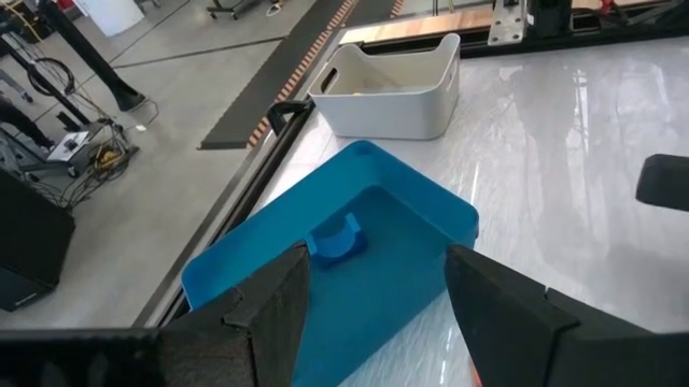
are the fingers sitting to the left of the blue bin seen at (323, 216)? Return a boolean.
False
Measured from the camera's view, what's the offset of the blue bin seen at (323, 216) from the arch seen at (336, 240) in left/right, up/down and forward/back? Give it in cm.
Left 1.7 cm, up 2.5 cm and forward 3.6 cm.
